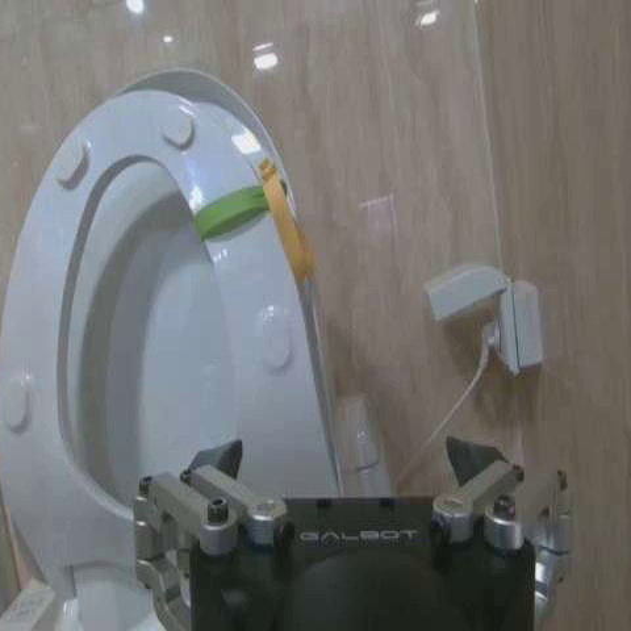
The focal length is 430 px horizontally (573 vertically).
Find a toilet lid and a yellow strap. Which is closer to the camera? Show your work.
Toilet lid: at (155, 345), depth ≈ 55.9 cm
Yellow strap: at (295, 243), depth ≈ 44.4 cm
Comparison: 44.4 < 55.9
Closer: yellow strap
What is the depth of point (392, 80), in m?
0.80
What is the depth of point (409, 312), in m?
0.81
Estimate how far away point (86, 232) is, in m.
0.49
